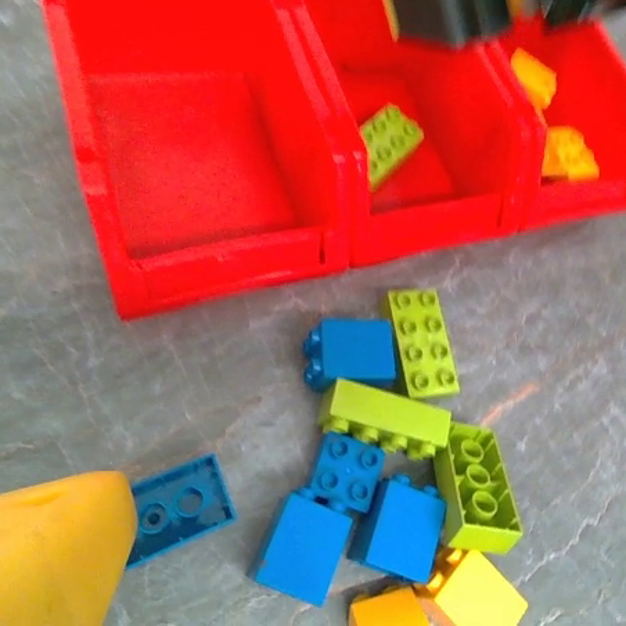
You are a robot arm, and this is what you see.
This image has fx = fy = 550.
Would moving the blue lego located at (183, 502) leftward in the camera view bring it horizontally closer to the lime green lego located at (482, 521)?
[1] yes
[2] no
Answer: 2
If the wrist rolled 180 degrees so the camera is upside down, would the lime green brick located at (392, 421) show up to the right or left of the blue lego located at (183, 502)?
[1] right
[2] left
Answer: 2
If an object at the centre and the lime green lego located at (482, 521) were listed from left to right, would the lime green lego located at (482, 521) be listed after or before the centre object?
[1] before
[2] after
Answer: 2
